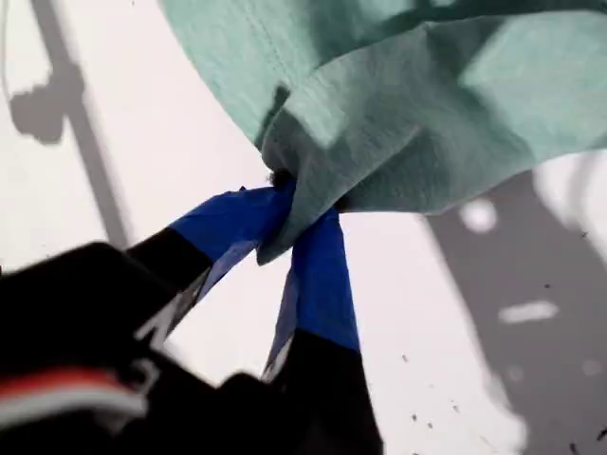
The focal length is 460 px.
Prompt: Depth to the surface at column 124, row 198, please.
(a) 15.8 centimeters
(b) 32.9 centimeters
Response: b

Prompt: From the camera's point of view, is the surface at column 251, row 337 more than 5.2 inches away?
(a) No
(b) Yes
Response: b

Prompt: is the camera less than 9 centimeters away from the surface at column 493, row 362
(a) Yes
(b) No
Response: b

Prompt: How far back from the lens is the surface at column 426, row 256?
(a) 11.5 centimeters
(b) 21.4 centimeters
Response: b

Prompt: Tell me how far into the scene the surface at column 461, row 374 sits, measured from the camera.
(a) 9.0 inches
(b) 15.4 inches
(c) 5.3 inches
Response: a

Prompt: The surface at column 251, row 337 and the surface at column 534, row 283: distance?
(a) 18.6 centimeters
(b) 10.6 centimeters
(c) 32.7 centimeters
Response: a

